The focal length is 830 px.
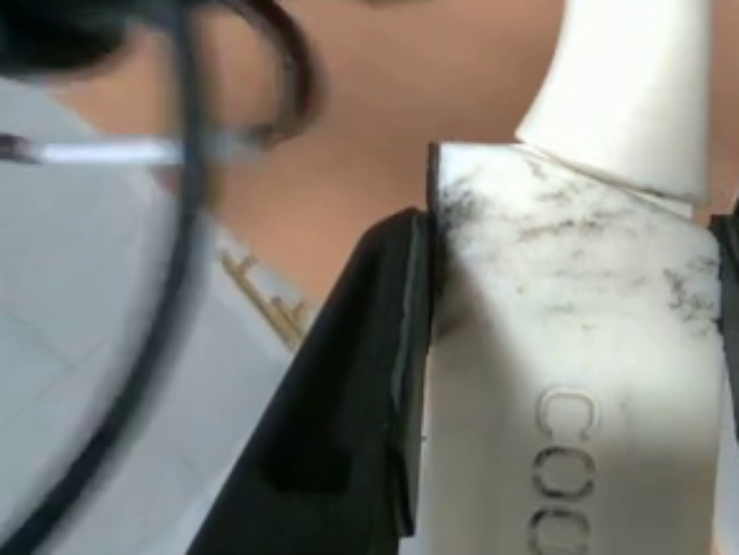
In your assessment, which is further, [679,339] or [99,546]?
[99,546]

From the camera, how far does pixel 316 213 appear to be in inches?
25.76

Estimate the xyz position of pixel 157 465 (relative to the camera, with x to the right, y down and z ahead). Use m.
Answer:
(-0.315, 0.287, 1.329)

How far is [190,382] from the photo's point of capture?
4.272 feet

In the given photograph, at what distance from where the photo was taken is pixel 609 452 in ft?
0.409

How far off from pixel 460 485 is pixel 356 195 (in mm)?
527

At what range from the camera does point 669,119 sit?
0.431 feet

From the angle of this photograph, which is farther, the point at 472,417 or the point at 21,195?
the point at 21,195

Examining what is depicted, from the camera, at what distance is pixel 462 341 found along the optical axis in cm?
13.4

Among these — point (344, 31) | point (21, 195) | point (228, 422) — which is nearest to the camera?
point (344, 31)

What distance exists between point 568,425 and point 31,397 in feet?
3.800

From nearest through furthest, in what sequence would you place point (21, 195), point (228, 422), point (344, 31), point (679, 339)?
point (679, 339) → point (344, 31) → point (21, 195) → point (228, 422)

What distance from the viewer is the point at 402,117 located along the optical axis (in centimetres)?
69.2

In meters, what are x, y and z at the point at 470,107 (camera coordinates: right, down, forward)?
(0.084, -0.140, 0.669)

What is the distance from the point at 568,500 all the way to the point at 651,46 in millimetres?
76

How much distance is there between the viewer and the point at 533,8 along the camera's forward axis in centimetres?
72.6

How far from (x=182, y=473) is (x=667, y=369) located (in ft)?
4.293

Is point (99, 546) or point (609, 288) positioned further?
point (99, 546)

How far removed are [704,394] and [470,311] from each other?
4.1 cm

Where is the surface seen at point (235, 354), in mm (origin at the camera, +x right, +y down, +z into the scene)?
(-200, 119, 1330)

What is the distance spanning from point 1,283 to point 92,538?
1.449 feet

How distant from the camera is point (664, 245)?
0.130m

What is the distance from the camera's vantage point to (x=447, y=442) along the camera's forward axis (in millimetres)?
134
